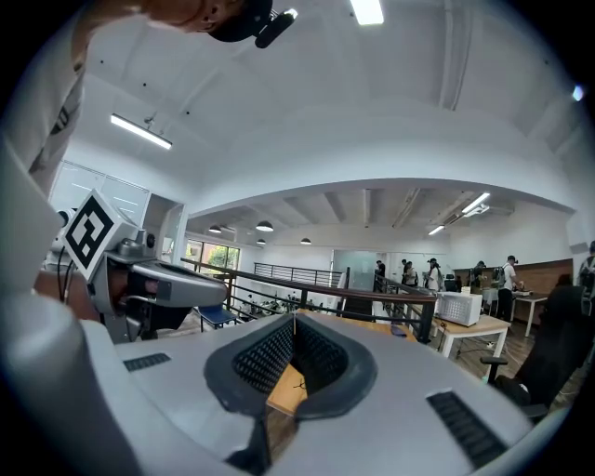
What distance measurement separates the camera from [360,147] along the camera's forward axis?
4.726ft

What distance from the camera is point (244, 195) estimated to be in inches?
82.77

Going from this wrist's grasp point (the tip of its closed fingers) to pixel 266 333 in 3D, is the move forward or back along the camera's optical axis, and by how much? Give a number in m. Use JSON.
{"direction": "back", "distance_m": 0.027}

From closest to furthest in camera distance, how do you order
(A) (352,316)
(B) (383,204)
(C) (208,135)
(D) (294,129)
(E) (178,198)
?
1. (A) (352,316)
2. (D) (294,129)
3. (C) (208,135)
4. (E) (178,198)
5. (B) (383,204)

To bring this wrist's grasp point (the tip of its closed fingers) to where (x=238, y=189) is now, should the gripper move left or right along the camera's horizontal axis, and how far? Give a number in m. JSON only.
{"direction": "left", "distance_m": 0.982}

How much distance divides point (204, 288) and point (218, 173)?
11.289 feet

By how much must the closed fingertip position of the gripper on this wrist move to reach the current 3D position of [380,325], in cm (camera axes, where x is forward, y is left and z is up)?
(82.6, -69.3, -62.3)

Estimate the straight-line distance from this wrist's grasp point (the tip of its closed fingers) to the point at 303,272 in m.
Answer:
6.399

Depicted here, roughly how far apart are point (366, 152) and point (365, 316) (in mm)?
1794

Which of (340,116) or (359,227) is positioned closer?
(340,116)

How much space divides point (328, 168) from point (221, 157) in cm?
277.0

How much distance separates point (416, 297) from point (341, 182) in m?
1.377

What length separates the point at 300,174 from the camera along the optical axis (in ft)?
5.637

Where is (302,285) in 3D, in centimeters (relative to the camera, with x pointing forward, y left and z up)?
(148.8, -7.4, -47.6)

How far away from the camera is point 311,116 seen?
1.857m

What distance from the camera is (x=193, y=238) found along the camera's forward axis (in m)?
4.893

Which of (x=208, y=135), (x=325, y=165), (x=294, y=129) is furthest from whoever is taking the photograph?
(x=208, y=135)

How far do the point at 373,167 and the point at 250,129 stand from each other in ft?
7.996

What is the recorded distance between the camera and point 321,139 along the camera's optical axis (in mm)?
1710

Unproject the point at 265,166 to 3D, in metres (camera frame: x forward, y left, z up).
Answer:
(2.060, 0.487, 1.211)

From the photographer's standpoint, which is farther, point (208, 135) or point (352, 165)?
point (208, 135)

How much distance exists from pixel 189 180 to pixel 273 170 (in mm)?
2532

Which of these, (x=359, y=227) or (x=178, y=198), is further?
(x=359, y=227)

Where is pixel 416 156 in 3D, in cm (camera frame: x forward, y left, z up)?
(112.1, -132.9, 94.9)

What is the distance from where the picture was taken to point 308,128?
1.855m

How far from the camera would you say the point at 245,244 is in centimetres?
624.4

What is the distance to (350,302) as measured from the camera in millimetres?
5041
